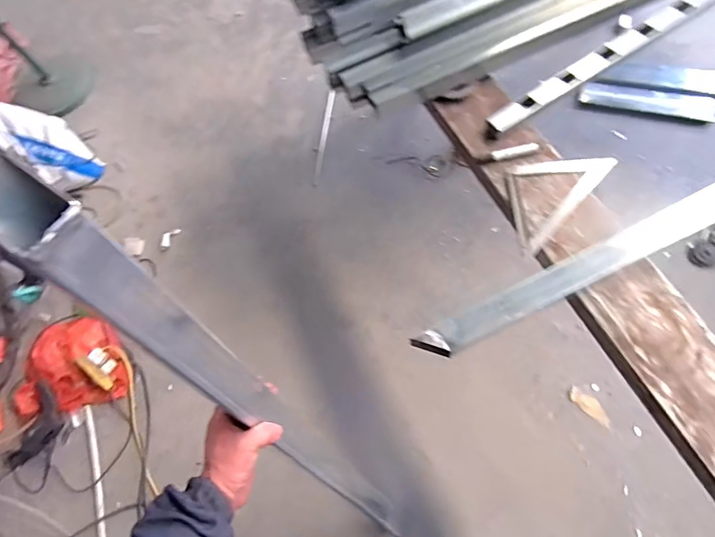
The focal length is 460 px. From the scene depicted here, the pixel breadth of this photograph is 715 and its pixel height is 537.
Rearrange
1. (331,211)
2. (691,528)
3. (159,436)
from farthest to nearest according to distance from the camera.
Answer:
(331,211)
(159,436)
(691,528)

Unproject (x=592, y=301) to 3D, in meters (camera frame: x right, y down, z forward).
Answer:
(0.416, 0.057, 0.821)

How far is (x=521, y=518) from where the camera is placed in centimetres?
131.6

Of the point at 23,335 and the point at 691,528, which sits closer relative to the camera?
the point at 691,528

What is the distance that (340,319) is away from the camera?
1.619 meters

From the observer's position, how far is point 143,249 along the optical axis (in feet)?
6.370

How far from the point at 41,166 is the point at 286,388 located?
1.530 m

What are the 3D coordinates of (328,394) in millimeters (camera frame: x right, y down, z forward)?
(-94, 411, 1514)

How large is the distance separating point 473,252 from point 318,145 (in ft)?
2.846

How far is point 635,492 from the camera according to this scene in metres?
1.305

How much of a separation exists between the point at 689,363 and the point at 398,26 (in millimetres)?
900

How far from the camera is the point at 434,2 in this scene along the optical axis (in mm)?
1056

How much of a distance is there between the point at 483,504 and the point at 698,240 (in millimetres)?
1163

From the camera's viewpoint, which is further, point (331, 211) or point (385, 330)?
point (331, 211)

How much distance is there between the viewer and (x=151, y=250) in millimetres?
1943

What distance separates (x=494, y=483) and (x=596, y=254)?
0.859 meters

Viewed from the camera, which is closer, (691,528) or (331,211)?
(691,528)

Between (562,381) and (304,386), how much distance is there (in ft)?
2.699

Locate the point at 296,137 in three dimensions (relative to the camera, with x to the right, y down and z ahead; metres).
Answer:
(-0.278, -0.596, 2.122)

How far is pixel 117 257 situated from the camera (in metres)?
0.378

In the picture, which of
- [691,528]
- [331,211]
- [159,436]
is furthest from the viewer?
[331,211]

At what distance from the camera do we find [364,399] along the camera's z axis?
1.512m

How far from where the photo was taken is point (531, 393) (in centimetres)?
144.4
